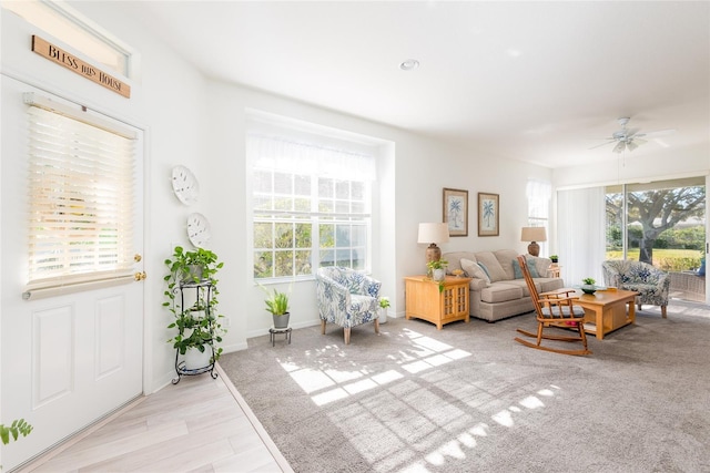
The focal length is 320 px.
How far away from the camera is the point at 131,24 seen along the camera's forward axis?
7.73 feet

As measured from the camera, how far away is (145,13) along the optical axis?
2.33 metres

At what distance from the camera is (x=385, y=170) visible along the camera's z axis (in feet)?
16.3

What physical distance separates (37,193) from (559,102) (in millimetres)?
4832

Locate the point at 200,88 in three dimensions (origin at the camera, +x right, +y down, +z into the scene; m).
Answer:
(-1.53, -1.47, 3.16)

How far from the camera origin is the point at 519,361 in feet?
10.2

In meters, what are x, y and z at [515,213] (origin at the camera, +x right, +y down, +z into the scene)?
(3.37, -0.49, 6.72)

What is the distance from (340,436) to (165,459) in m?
0.98

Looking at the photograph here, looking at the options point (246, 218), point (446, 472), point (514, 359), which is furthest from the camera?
point (246, 218)

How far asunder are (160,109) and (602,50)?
3733 millimetres

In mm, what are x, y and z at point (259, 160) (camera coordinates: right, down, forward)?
(-1152, -919, 3840)

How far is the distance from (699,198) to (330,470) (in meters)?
7.59

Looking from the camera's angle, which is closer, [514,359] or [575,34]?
[575,34]

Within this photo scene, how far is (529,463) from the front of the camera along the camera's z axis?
1734 mm

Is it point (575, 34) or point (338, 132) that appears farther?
point (338, 132)

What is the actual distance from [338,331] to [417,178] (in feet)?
8.75

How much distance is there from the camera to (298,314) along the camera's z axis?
169 inches

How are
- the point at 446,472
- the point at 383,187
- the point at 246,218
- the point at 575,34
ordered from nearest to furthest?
the point at 446,472
the point at 575,34
the point at 246,218
the point at 383,187

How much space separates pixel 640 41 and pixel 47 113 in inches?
166

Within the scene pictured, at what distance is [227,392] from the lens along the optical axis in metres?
2.54

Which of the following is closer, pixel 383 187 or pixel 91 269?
pixel 91 269

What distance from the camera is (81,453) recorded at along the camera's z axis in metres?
1.82

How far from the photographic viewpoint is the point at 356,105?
13.0ft
